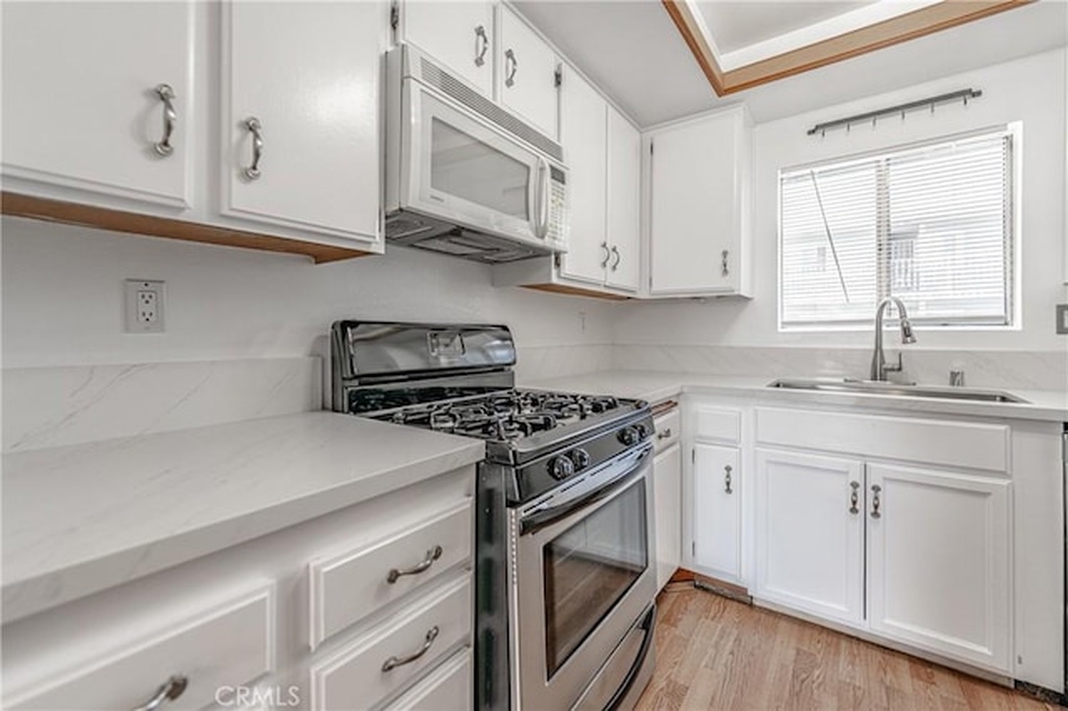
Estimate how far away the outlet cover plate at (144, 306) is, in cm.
107.9
